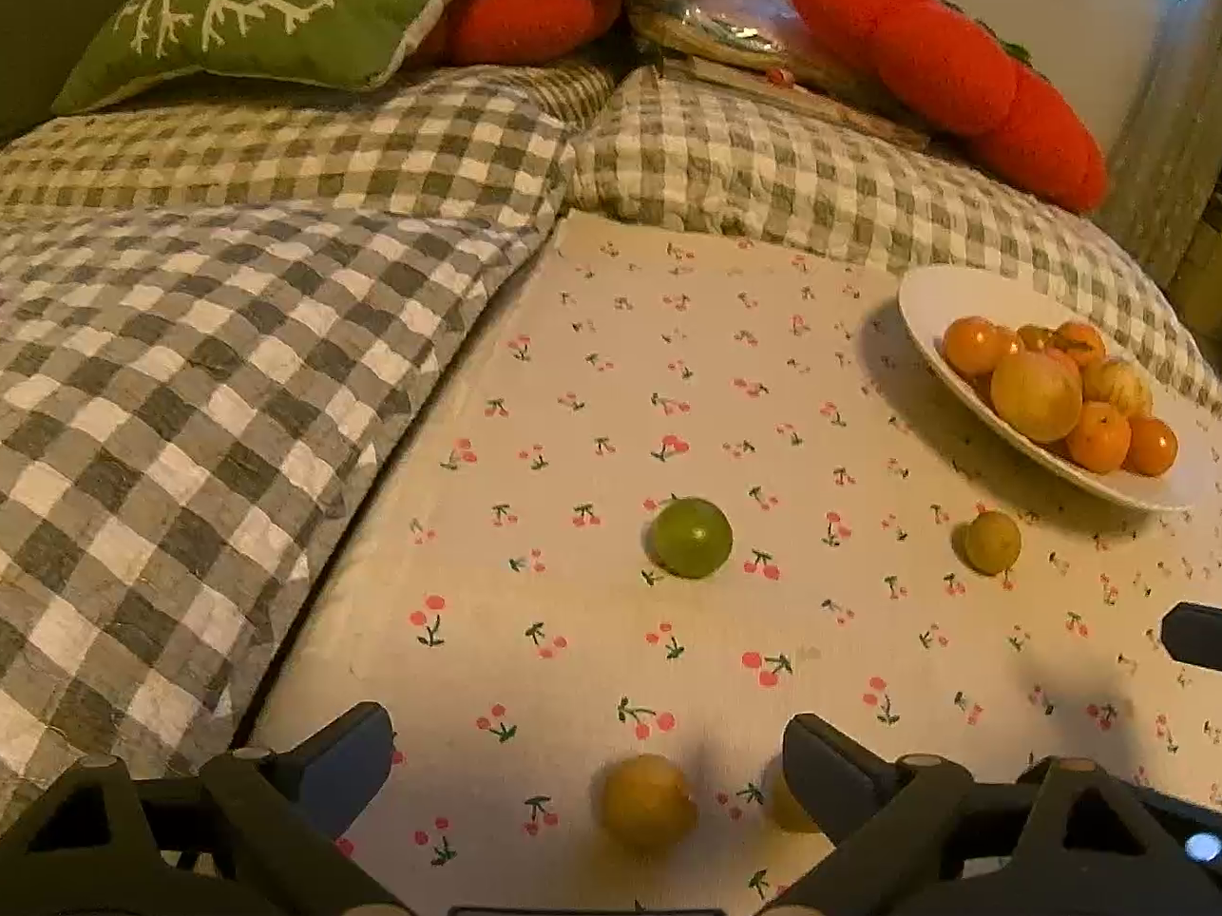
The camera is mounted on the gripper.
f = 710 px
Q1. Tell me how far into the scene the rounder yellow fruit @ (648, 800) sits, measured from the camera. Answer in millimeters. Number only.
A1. 174

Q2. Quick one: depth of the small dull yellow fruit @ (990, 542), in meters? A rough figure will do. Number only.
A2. 0.26

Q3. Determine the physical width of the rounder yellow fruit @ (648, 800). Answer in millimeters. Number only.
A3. 26

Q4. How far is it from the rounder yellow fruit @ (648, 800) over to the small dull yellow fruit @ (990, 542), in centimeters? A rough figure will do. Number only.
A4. 18

